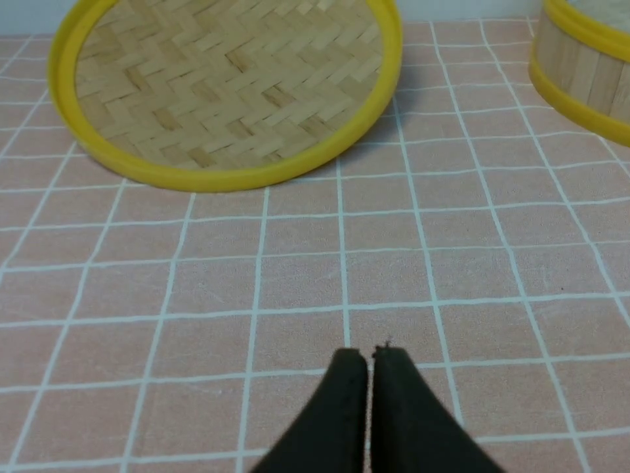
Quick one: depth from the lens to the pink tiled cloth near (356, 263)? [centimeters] 33.7
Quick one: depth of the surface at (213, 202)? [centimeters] 38.7
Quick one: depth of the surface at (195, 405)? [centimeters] 27.5
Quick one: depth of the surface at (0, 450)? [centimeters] 26.4
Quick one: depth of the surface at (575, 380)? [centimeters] 27.0
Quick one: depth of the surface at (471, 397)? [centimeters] 26.7
